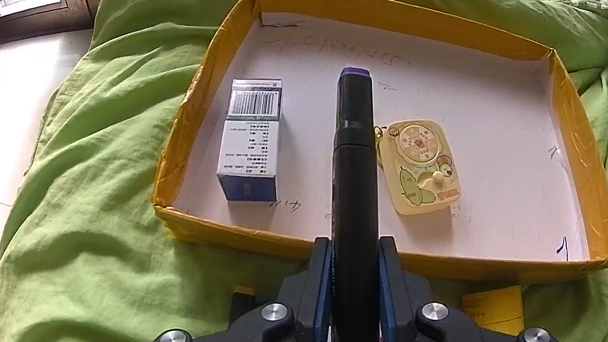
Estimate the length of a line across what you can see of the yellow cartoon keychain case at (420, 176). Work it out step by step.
Real size ≈ 6.4 cm
Edge pixels: (404, 121), (431, 212)
Size in the image = sqrt((431 - 404)^2 + (212 - 121)^2) = 95 px
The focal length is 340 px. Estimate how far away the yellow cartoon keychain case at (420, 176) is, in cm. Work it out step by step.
Distance from the camera = focal length * real size / size in the image = 340 * 6.4 / 95 = 22.9 cm
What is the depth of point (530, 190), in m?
0.246
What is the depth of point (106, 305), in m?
0.139
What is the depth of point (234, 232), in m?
0.156
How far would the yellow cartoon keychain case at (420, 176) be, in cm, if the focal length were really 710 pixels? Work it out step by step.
Distance from the camera = focal length * real size / size in the image = 710 * 6.4 / 95 = 47.8 cm
